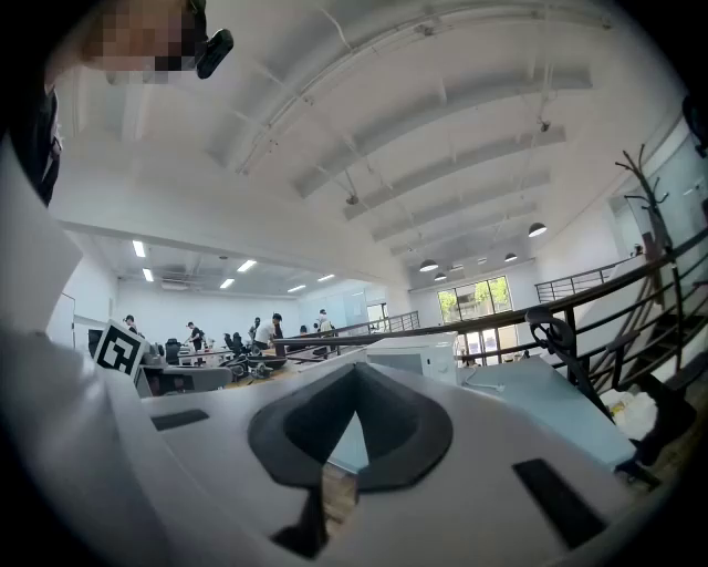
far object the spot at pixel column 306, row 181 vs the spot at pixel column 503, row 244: spot at pixel column 503, row 244
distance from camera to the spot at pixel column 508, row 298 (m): 4.51
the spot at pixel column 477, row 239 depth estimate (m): 5.01
